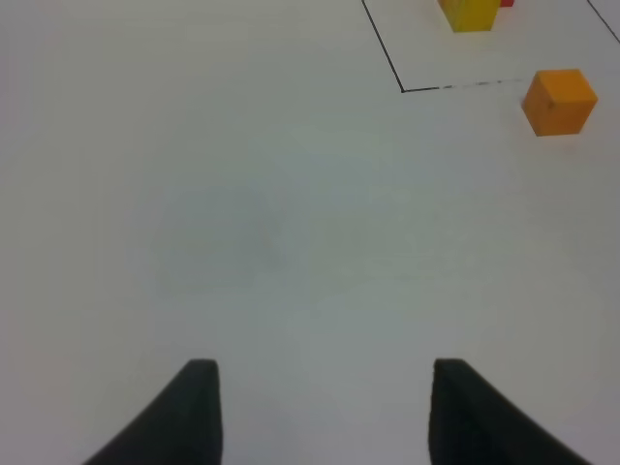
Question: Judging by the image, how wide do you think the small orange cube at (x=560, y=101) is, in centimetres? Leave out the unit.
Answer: 6.2

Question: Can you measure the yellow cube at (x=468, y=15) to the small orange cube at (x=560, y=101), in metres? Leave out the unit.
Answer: 0.161

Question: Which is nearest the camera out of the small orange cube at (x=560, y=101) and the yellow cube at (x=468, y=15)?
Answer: small orange cube

